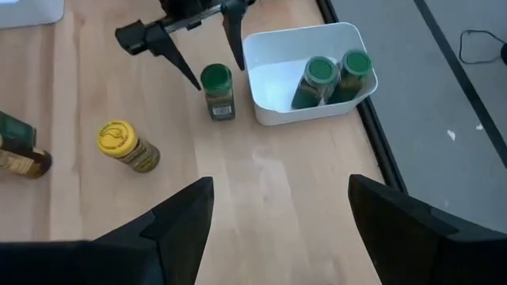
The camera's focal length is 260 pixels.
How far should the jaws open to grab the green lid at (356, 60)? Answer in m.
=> 0.040 meters.
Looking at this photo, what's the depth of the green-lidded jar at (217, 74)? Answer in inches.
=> 14.1 inches.
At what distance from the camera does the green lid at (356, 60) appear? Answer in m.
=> 0.368 meters.
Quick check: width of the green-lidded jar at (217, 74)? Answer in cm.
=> 3.8 centimeters.
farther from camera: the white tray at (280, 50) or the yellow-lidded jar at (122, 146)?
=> The white tray.
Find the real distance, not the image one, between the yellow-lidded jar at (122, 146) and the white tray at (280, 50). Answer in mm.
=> 303 millimeters.
